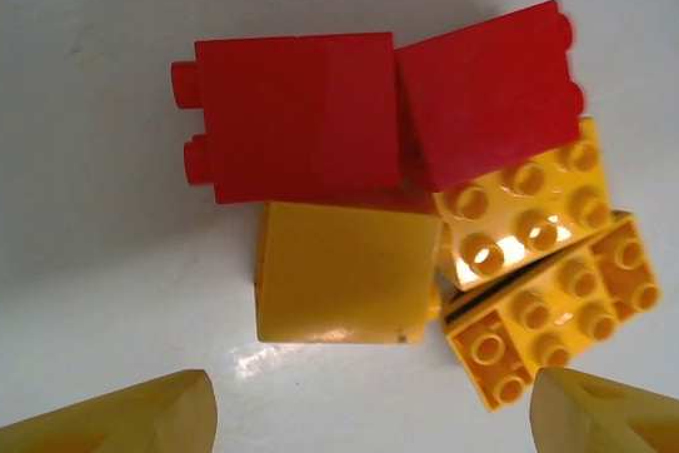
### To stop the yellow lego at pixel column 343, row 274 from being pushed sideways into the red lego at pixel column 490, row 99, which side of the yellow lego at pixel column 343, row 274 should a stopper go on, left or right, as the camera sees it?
Right.

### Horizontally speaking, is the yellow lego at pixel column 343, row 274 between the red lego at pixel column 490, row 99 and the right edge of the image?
No.

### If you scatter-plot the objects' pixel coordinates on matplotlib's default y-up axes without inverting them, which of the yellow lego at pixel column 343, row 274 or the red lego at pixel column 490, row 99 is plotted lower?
The red lego.

